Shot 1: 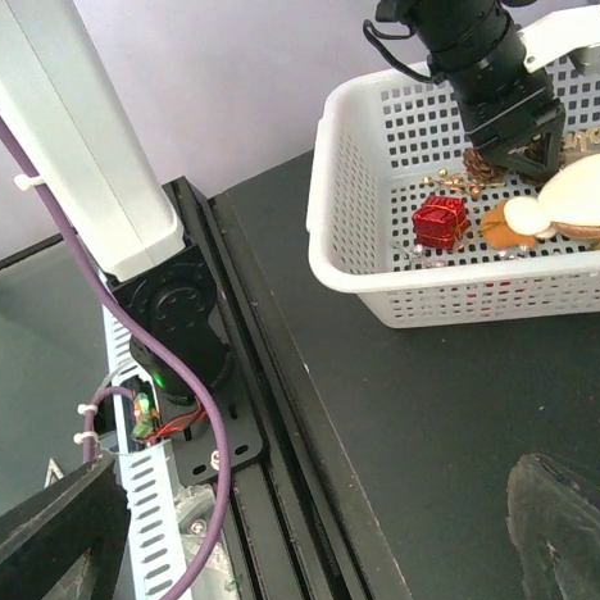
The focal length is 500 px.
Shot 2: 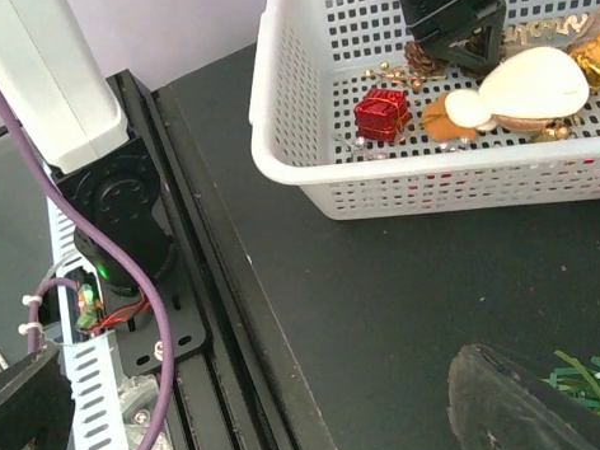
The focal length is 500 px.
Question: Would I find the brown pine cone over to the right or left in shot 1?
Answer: right

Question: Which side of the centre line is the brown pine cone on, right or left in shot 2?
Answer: right

